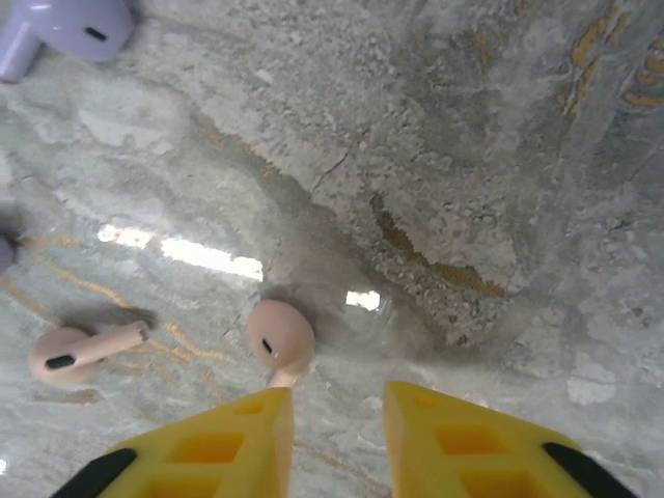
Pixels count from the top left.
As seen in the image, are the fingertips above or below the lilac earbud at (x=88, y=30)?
below

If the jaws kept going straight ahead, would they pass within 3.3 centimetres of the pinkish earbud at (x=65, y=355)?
no

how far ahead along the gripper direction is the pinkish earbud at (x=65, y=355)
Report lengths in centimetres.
about 0.9 centimetres

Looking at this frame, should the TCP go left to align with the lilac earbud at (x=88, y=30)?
yes

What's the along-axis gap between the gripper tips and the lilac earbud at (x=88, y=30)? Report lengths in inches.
about 0.5 inches

